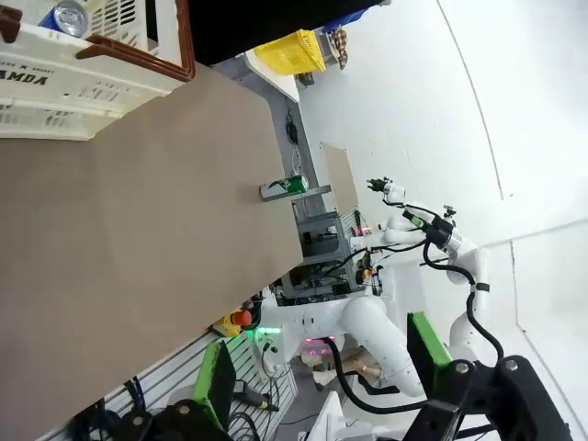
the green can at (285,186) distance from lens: 0.92 m
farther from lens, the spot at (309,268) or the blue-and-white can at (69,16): the spot at (309,268)
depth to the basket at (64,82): 0.25 m
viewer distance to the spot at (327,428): 1.08 m
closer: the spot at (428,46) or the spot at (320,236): the spot at (320,236)
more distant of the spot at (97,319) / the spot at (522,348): the spot at (522,348)
